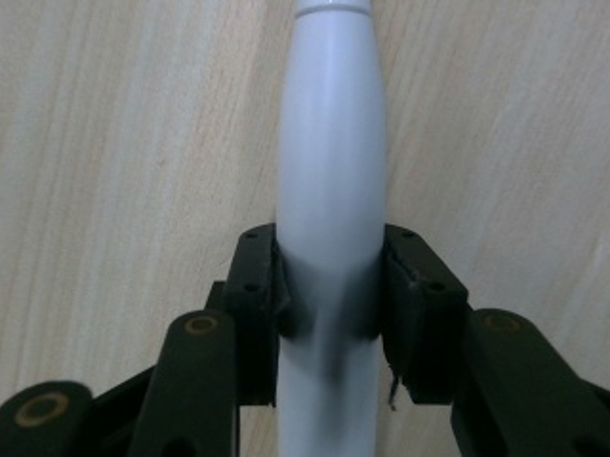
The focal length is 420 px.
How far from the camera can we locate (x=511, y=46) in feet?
0.329

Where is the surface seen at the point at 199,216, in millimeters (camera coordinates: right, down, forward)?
(-29, -3, 111)

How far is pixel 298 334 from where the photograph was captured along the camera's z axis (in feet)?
0.272

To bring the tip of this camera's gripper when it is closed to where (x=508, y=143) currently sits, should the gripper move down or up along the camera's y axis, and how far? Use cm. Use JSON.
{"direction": "up", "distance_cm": 2.9}

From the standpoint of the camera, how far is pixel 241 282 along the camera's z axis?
72 millimetres

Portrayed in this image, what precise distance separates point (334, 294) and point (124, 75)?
7.7 centimetres

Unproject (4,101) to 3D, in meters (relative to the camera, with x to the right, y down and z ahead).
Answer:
(-0.079, -0.033, 0.105)

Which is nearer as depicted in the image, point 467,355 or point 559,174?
point 467,355

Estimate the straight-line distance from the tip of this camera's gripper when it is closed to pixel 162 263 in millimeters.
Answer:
46

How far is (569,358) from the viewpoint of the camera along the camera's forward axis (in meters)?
0.117

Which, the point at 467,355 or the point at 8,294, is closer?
the point at 467,355

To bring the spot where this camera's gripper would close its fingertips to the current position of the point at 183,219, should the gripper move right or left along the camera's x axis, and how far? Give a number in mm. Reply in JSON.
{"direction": "left", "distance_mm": 39}

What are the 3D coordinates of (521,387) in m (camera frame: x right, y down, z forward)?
(0.028, 0.021, 0.055)

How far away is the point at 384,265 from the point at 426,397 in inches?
1.02

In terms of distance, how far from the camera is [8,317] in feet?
0.389

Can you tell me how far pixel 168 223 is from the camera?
0.366 feet

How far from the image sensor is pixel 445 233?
0.362 feet

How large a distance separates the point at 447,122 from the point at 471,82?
11 mm

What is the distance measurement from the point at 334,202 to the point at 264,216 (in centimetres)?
3.8

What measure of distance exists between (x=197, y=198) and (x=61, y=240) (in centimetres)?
4.1

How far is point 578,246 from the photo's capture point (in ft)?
0.361

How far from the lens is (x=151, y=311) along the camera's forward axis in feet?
0.384

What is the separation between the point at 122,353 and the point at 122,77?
3.05 inches

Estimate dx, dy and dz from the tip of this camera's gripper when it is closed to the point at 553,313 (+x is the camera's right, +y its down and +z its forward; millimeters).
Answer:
(61, 16, 0)
